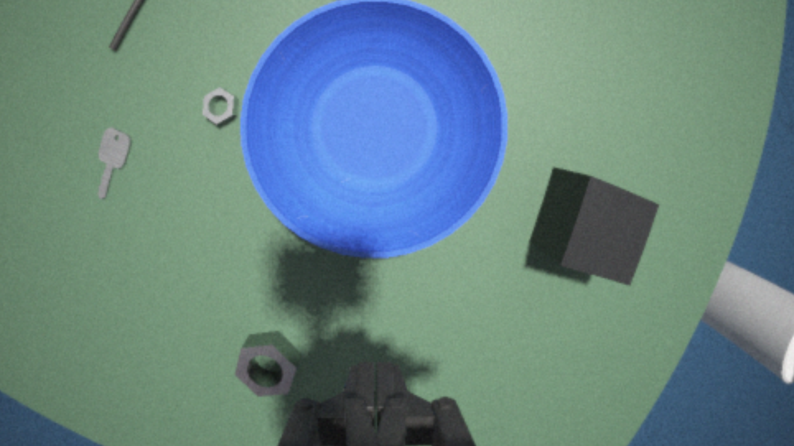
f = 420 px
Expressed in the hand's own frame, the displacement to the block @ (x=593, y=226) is 5 inches to the right, 2 inches up and 3 inches forward.
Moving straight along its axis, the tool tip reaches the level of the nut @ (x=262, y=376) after 4 inches.
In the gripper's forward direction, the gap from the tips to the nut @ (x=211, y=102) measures 5 inches.
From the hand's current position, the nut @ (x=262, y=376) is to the left.
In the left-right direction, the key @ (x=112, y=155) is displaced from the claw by 7 inches to the left.
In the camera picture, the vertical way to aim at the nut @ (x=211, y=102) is up.
